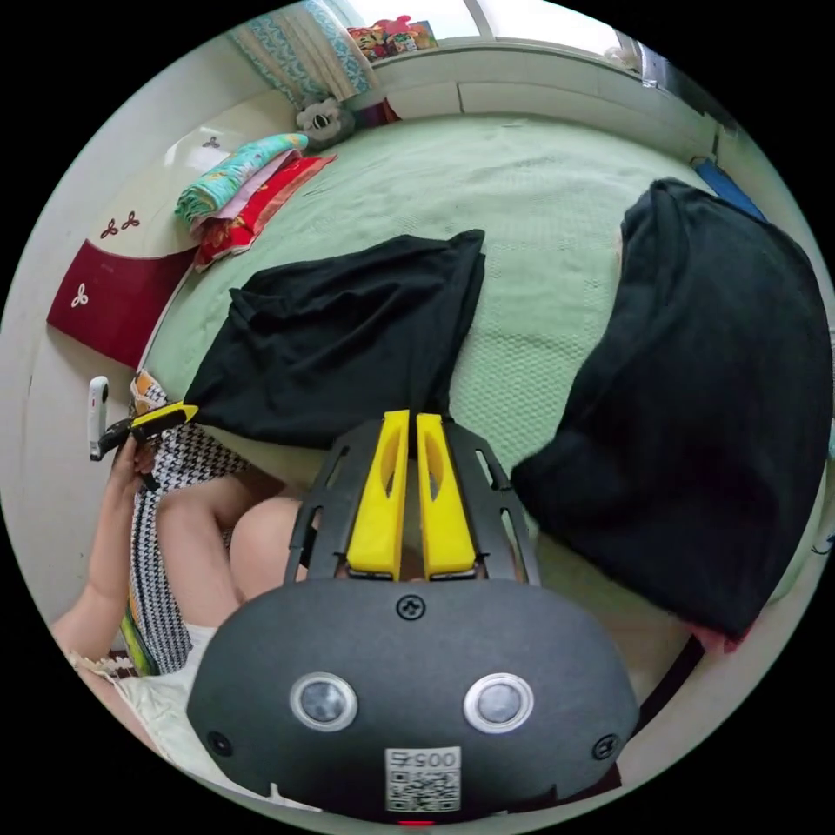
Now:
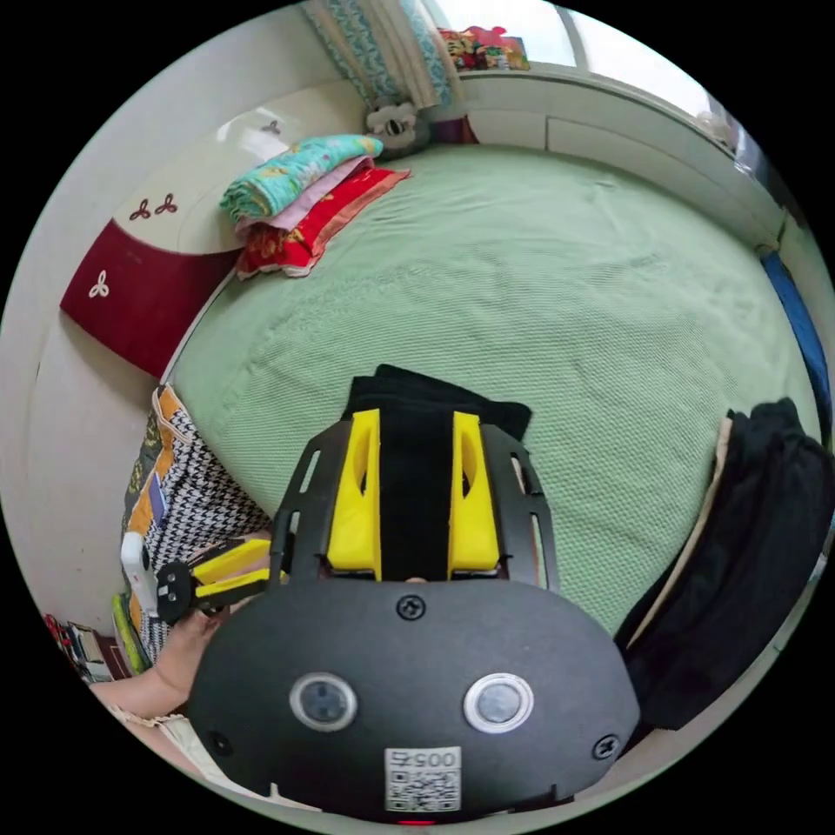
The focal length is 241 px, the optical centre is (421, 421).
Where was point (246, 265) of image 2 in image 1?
[202, 259]
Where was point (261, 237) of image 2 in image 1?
[212, 232]
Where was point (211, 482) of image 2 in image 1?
[183, 445]
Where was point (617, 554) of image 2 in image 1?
[516, 357]
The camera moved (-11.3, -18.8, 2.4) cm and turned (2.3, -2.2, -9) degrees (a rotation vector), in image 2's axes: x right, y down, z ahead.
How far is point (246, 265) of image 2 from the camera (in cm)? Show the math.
Match in image 1: (202, 259)
Lens distortion: too large to triangulate
Estimated depth: about 59.2 cm
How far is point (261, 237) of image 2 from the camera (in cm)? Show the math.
Match in image 1: (212, 232)
Lens distortion: too large to triangulate
Estimated depth: about 52.7 cm
